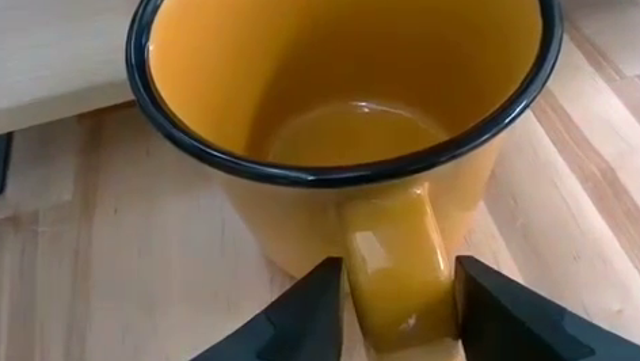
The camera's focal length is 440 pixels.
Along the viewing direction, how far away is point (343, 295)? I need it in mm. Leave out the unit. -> 95
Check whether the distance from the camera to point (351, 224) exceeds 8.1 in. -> No.
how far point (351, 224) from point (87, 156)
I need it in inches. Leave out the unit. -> 7.1
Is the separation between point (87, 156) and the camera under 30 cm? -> Yes.
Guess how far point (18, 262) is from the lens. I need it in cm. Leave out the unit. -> 19.8
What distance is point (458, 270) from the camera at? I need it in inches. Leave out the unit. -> 3.8
